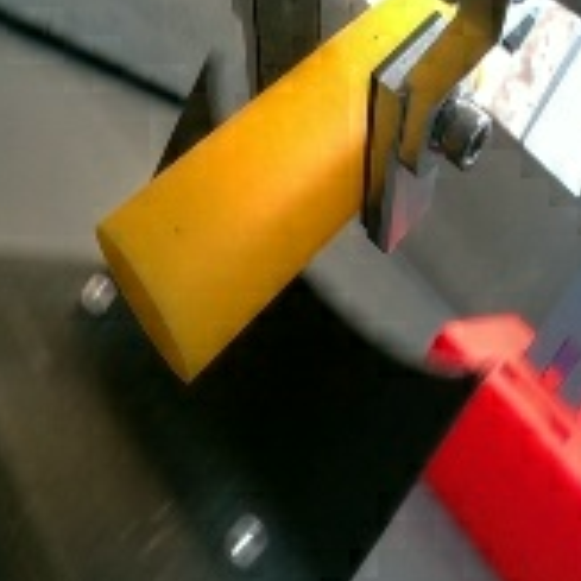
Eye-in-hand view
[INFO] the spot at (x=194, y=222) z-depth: 11 cm
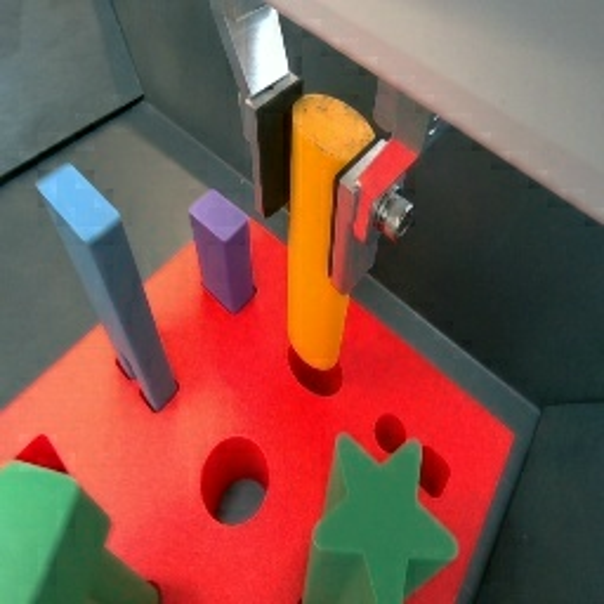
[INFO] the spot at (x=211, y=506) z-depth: 21 cm
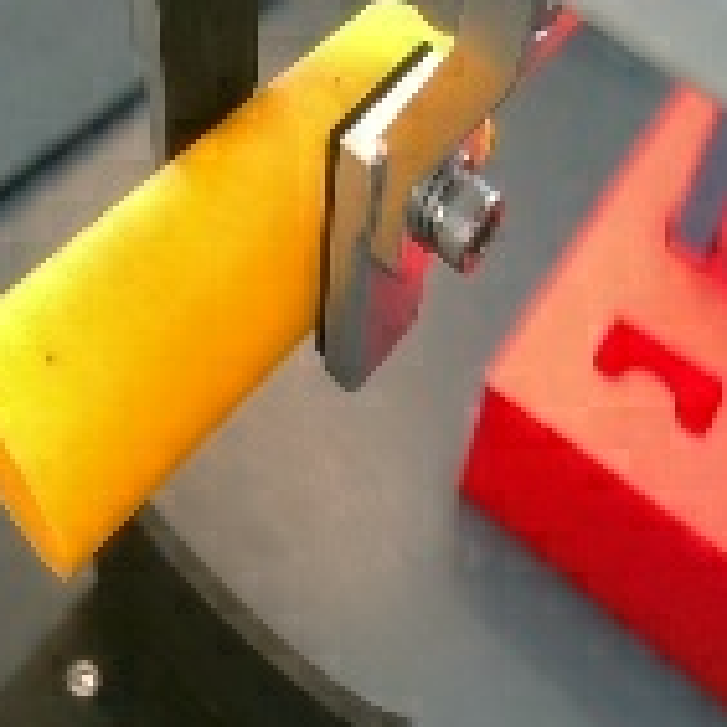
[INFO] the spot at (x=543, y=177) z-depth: 45 cm
